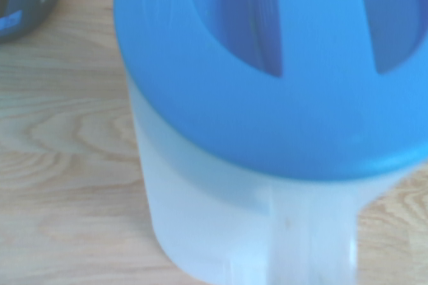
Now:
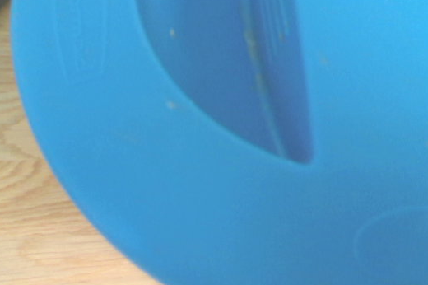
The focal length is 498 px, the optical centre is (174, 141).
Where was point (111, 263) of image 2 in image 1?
[116, 241]
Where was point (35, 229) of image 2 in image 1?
[53, 210]
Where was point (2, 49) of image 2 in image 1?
[32, 62]
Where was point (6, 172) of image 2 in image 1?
[31, 162]
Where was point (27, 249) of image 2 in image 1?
[45, 226]
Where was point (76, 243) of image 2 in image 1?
[87, 223]
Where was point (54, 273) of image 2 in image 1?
[67, 248]
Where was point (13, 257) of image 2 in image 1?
[32, 232]
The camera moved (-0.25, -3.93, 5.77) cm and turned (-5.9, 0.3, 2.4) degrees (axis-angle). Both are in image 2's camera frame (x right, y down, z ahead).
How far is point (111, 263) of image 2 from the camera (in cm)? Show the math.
Match in image 1: (116, 241)
Lens distortion: small
Without the rotation = (116, 241) rotated by (5.9, -0.3, -2.4) degrees = (117, 191)
Parallax in y = 191 - 263 = -72 px
Pixels from centre = 191 - 141 = 50 px
Depth = (focal length * move down - pixels from centre * move ahead) / parallax = (498 * (-3.93) - 50 * 5.77) / (-72) = (-1957.14 - 288.5) / (-72) = -2245.64 / (-72) = 31.2 cm
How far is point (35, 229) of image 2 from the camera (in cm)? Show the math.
Match in image 1: (53, 210)
Lens distortion: small
Without the rotation = (53, 210) rotated by (5.9, -0.3, -2.4) degrees = (53, 163)
Parallax in y = 163 - 229 = -66 px
Pixels from centre = 163 - 141 = 22 px
Depth = (focal length * move down - pixels from centre * move ahead) / parallax = (498 * (-3.93) - 22 * 5.77) / (-66) = (-1957.14 - 126.94) / (-66) = -2084.08 / (-66) = 31.6 cm
